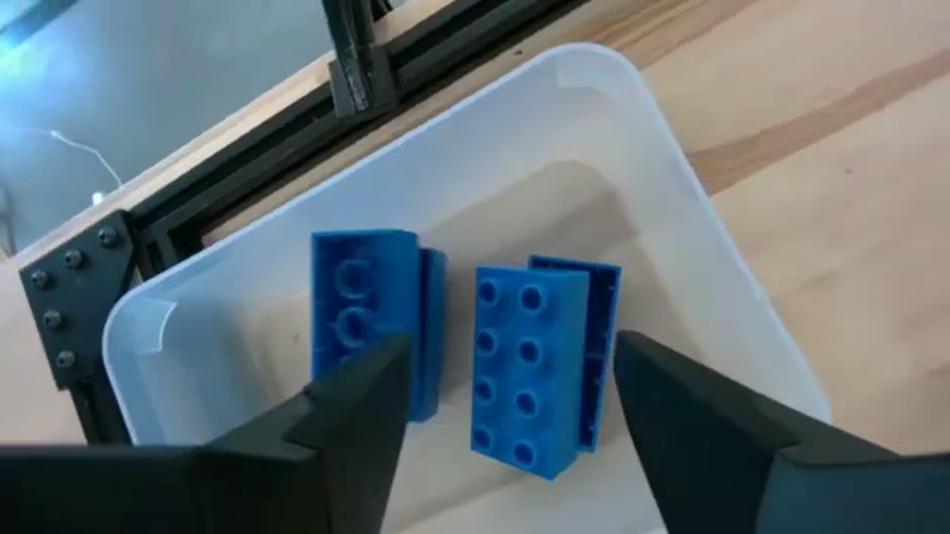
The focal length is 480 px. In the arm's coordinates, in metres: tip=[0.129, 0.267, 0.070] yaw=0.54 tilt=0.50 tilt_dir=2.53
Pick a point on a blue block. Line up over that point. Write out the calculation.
Blue block: pixel (532, 301)
Going straight down, the gripper lands at: (538, 347)
Error right in the picture: about -0.002 m
Error up in the picture: about 0.014 m
Picture right, in the arm's axes = (cos(yaw), sin(yaw)) = (cos(0.54), sin(0.54)) = (0.858, 0.514)
Picture up, in the arm's axes = (-sin(yaw), cos(yaw)) = (-0.514, 0.858)
Move = error right * picture right + error up * picture up = -0.002 * (0.858, 0.514) + 0.014 * (-0.514, 0.858) = (-0.009, 0.011) m
New position = tip + move = (0.129, 0.267) + (-0.009, 0.011) = (0.120, 0.278) m
Length of the move = sqrt((-0.009)^2 + 0.011^2) = 0.014 m
Already lined up (within 0.02 m)? 0.014 < 0.02, so yes
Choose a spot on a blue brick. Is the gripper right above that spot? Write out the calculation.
Blue brick: pixel (377, 276)
Going straight down, the gripper lands at: (538, 347)
Error right in the picture: about -0.053 m
Error up in the picture: about 0.022 m
Picture right, in the arm's axes = (cos(yaw), sin(yaw)) = (cos(0.54), sin(0.54)) = (0.858, 0.514)
Picture up, in the arm's axes = (-sin(yaw), cos(yaw)) = (-0.514, 0.858)
Move = error right * picture right + error up * picture up = -0.053 * (0.858, 0.514) + 0.022 * (-0.514, 0.858) = (-0.057, -0.008) m
New position = tip + move = (0.129, 0.267) + (-0.057, -0.008) = (0.072, 0.259) m
Length of the move = sqrt((-0.057)^2 + (-0.008)^2) = 0.058 m
Lined up (within 0.02 m)? 0.058 >= 0.02, so no
